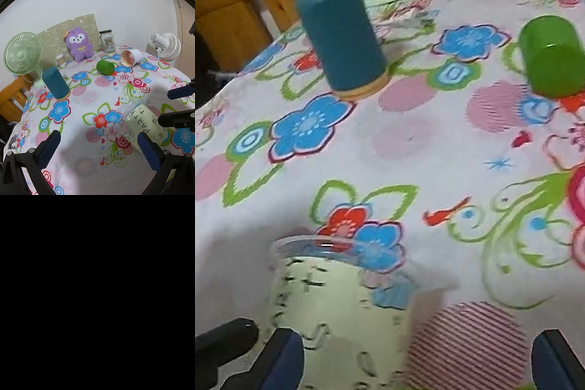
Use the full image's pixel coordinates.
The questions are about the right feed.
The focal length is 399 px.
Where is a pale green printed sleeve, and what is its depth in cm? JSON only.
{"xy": [342, 335], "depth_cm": 14.2}
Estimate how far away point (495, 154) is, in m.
0.26
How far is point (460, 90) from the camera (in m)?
0.31
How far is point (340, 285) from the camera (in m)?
0.15
